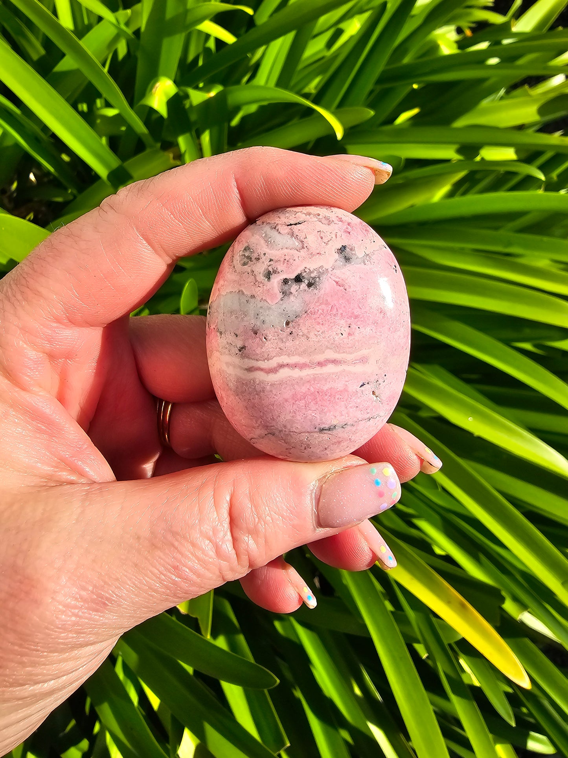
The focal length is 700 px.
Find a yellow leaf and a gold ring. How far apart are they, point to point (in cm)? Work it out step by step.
Yellow leaf: pixel (454, 610), depth ~ 20.1 cm
Gold ring: pixel (164, 421), depth ~ 22.0 cm
Offset in the image plane ~ 10.2 cm
Depth offset = 22.0 - 20.1 = 1.9 cm
Total distance = sqrt(offset in the image plane**2 + depth offset**2) = sqrt(10.2**2 + 1.9**2) = 10.4 cm
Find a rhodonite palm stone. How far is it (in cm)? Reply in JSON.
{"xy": [309, 333], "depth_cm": 15.3}
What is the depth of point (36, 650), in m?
0.154
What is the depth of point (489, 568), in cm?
22.8
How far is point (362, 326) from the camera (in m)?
0.154
